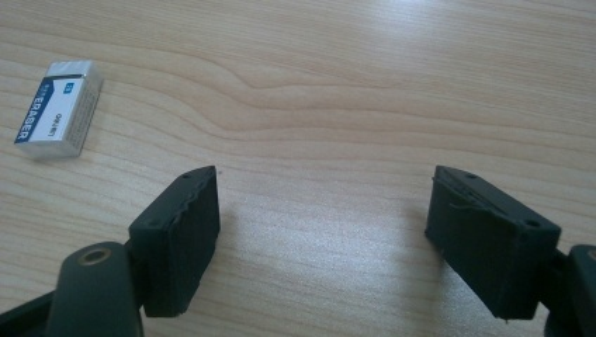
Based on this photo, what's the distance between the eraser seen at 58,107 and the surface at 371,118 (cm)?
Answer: 12.5 cm.
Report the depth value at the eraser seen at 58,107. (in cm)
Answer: 11.8 cm.
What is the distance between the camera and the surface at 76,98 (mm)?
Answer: 120 mm.
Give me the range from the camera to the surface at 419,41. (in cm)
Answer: 15.2 cm.
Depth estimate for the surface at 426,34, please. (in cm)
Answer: 15.4 cm.
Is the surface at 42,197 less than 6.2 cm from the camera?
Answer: No.
